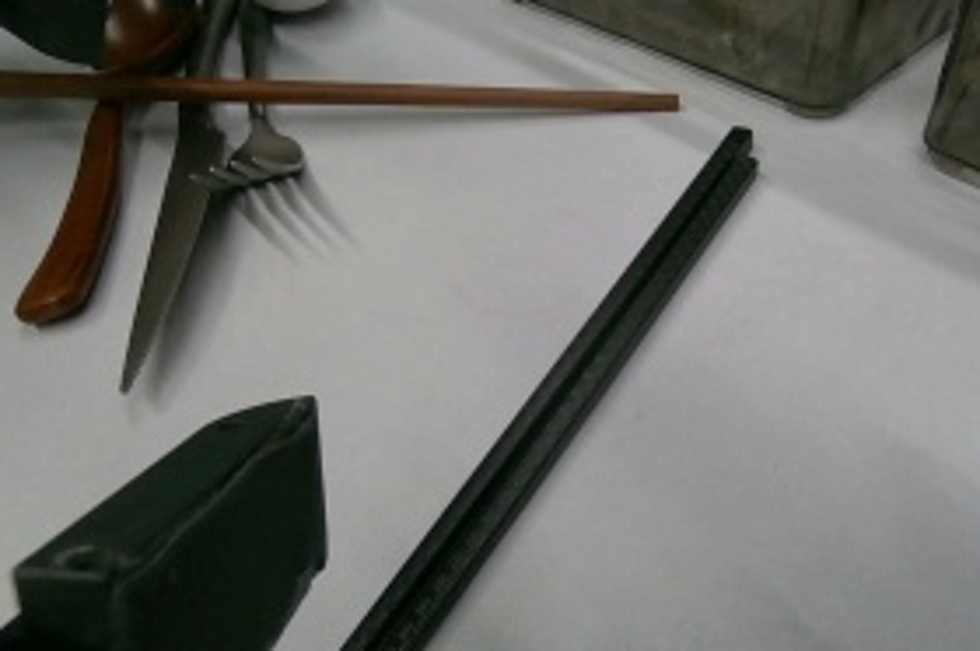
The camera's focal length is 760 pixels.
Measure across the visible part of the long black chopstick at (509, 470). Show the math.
Physical size ≈ 1.2 cm
Opposite edges: (486, 453), (534, 489)
Apparent size = √((534 - 486)² + (489 - 453)²) = 60 px
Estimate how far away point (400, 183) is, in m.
0.218
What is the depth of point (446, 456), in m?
0.155
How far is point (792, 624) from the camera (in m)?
0.126
